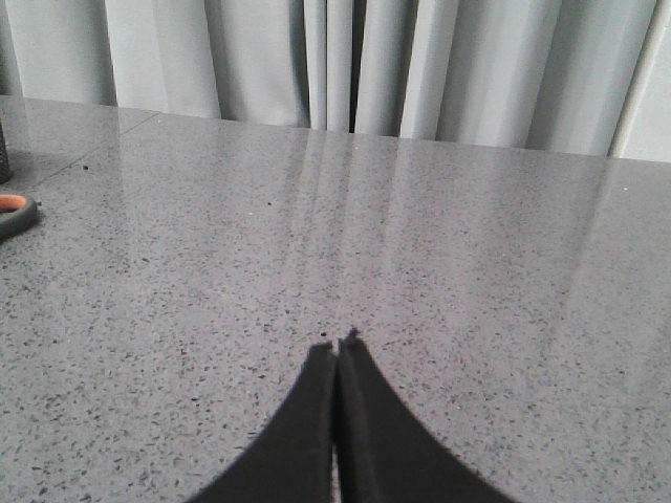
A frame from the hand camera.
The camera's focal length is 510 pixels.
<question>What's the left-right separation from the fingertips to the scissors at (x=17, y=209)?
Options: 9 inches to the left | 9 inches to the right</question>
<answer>9 inches to the left</answer>
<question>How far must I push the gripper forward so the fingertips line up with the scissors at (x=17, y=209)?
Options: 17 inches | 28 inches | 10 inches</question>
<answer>10 inches</answer>
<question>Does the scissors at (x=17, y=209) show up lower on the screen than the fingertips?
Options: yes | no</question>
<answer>no</answer>
